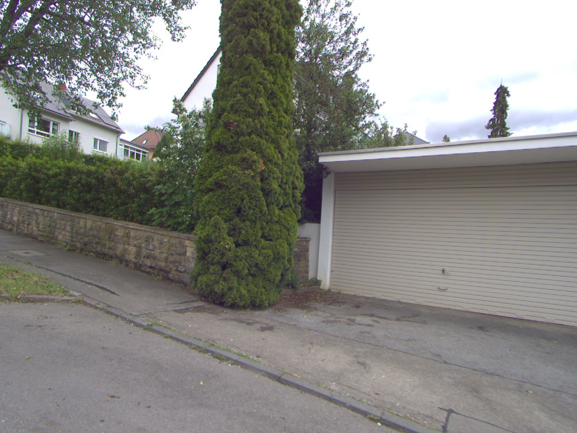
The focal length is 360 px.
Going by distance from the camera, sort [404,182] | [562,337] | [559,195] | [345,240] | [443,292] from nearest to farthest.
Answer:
[562,337], [559,195], [443,292], [404,182], [345,240]

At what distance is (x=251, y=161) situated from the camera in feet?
19.4

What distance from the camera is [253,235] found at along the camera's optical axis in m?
6.04

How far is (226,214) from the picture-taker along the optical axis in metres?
5.93

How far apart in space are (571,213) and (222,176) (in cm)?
657

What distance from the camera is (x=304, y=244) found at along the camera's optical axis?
947cm

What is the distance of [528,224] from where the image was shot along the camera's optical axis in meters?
7.19

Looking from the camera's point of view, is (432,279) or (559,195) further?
(432,279)

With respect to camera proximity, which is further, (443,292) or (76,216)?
(76,216)

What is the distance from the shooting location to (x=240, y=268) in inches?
233

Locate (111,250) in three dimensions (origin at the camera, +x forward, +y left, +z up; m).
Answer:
(8.09, 4.06, -0.76)

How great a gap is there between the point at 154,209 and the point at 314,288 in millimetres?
4239

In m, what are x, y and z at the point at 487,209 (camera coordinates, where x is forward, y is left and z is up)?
(7.56, -4.20, 0.15)

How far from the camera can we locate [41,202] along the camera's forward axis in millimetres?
10630

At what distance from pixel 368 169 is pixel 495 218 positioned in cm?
289

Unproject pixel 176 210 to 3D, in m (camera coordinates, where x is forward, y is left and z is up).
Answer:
(7.27, 2.29, 0.12)

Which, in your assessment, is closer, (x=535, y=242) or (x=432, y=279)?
(x=535, y=242)

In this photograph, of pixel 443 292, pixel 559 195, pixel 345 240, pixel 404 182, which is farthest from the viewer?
pixel 345 240

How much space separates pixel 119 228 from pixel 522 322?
8.62 metres

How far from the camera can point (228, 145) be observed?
19.5 ft

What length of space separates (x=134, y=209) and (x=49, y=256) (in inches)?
87.8

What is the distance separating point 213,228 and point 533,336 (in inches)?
221

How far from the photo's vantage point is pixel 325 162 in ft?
27.4
